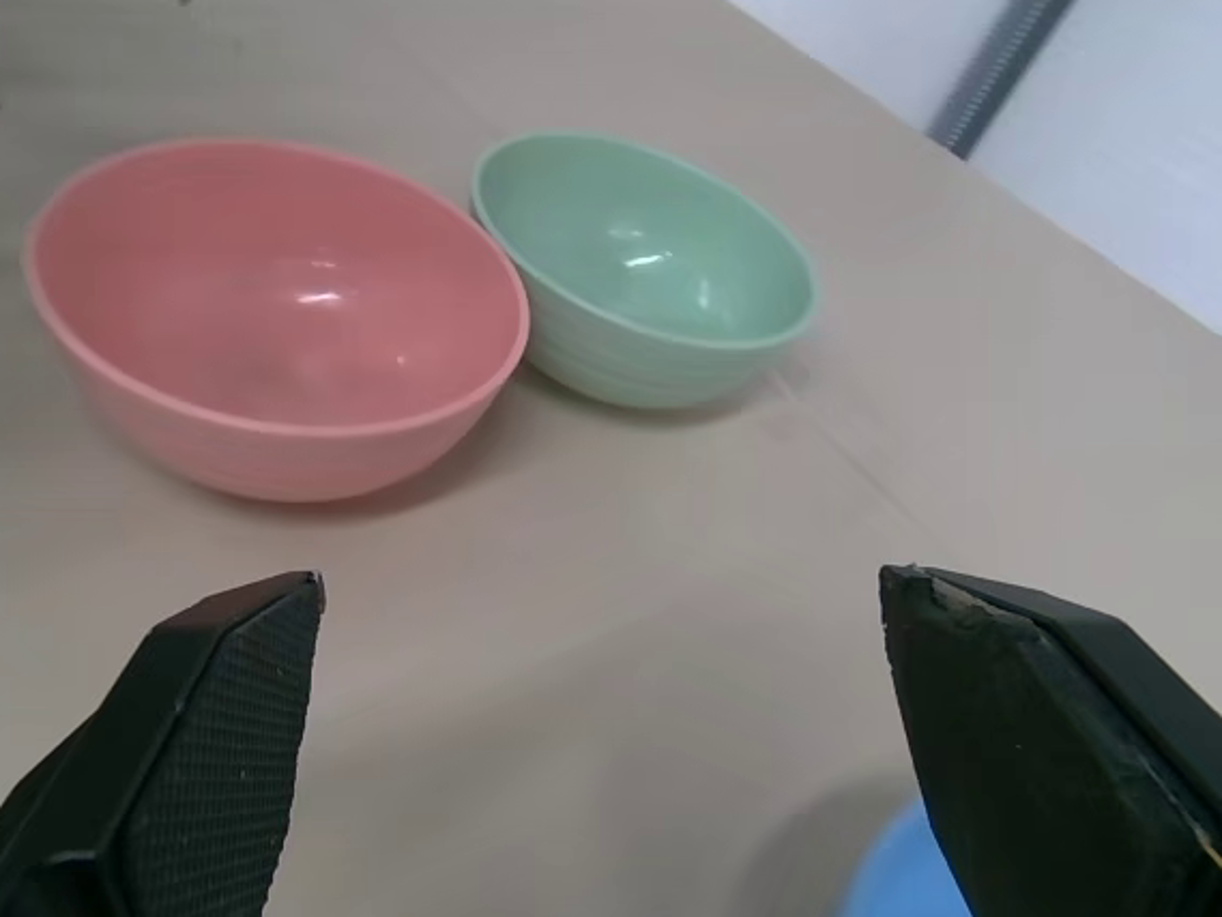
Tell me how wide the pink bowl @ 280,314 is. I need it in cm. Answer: Approximately 12.8 centimeters
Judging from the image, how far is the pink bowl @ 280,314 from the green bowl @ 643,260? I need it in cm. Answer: Approximately 16.7 centimeters
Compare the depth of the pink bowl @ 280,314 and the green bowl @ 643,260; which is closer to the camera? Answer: The pink bowl
